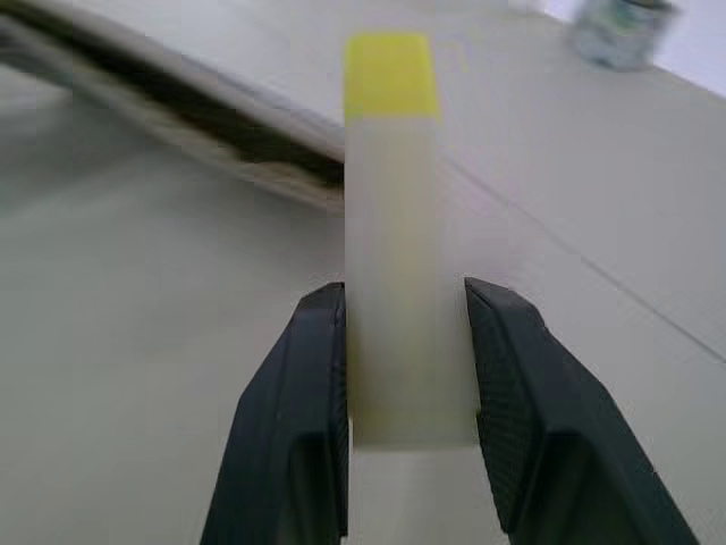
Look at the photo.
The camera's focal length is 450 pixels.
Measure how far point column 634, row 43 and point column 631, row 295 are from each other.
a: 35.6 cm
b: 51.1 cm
a
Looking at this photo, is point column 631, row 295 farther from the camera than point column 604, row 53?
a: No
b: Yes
a
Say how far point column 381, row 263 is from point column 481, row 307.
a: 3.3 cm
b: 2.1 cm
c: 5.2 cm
b
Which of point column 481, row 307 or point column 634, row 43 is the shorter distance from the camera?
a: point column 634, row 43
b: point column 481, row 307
b
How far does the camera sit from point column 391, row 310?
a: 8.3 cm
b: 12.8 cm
a
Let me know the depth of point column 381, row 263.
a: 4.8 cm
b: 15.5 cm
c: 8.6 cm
c
